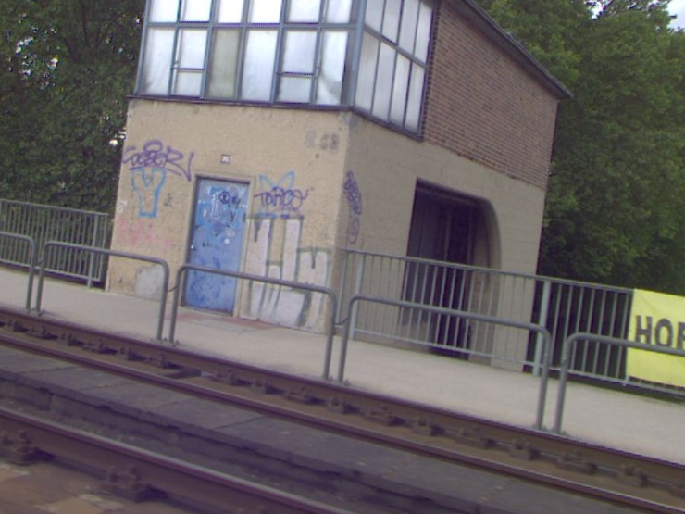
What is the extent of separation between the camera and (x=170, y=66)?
14.2 metres

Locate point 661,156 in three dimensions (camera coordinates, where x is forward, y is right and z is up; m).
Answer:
(55.16, 18.18, 5.65)

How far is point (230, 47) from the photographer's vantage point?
45.2 feet

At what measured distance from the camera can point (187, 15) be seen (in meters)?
14.1

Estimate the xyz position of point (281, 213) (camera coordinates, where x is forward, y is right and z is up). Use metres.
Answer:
(13.20, -0.89, 0.61)

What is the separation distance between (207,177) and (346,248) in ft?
8.02

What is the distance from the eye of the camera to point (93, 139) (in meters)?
35.6

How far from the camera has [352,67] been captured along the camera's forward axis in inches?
570

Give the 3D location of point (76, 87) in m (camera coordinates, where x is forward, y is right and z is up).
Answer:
(42.83, -12.89, 7.89)

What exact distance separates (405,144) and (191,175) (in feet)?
11.3

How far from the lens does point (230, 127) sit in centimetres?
1359

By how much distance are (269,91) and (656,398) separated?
6538mm

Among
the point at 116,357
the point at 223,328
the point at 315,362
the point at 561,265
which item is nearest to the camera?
the point at 116,357

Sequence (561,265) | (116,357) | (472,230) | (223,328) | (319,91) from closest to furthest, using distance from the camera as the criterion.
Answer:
1. (116,357)
2. (223,328)
3. (319,91)
4. (472,230)
5. (561,265)

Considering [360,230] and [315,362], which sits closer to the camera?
[315,362]

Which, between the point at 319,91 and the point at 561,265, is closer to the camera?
the point at 319,91

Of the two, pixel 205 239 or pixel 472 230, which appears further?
pixel 472 230

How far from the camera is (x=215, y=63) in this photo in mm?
13811

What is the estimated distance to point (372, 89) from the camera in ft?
47.0

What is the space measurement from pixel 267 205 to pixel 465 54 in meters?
5.48

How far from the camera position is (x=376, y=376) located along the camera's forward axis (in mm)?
10162

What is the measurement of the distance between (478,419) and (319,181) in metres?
5.08

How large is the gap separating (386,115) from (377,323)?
315 centimetres
